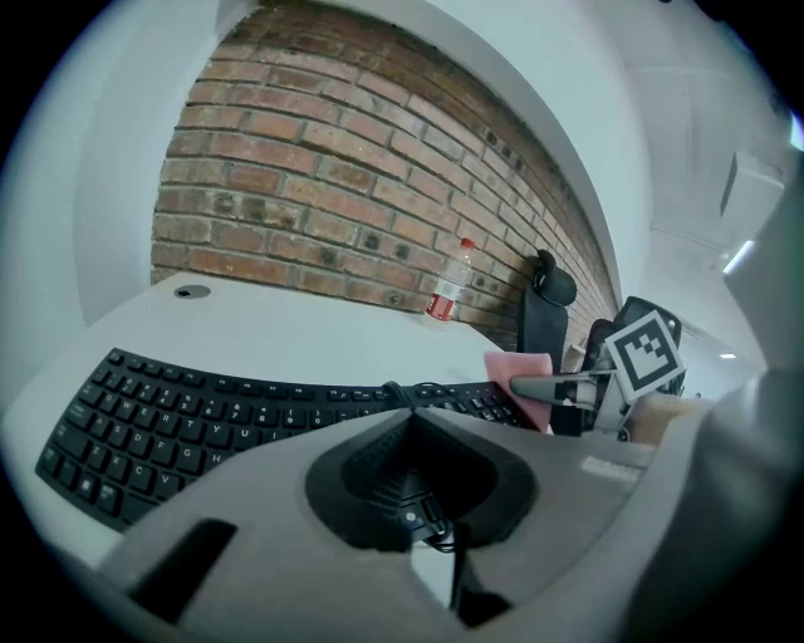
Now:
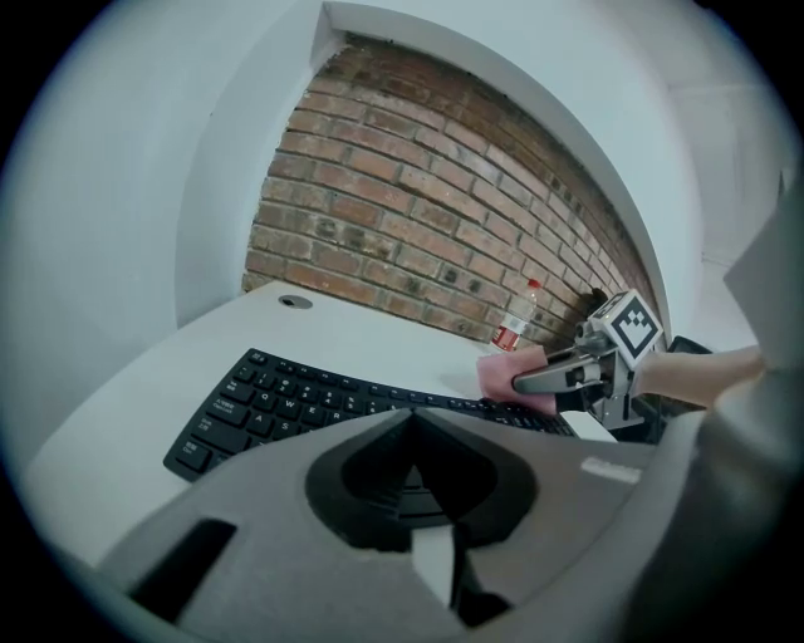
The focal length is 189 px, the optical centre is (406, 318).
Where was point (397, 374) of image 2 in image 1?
[285, 361]
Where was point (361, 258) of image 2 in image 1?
[264, 231]
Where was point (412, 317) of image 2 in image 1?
[333, 293]
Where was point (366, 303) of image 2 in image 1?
[277, 283]
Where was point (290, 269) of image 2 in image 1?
[193, 256]
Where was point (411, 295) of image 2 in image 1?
[327, 268]
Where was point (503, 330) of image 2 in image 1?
[436, 298]
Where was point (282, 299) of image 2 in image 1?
[178, 291]
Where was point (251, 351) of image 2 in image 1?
[113, 351]
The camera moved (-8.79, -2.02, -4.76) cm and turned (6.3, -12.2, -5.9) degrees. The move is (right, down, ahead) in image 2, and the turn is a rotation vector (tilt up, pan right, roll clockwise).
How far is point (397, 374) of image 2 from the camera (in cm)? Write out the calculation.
In image 1: (285, 361)
Lens distortion: too large to triangulate
Estimated depth ≈ 26.1 cm
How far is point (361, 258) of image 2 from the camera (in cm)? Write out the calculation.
In image 1: (264, 231)
Lens distortion: too large to triangulate
Estimated depth ≈ 42.9 cm
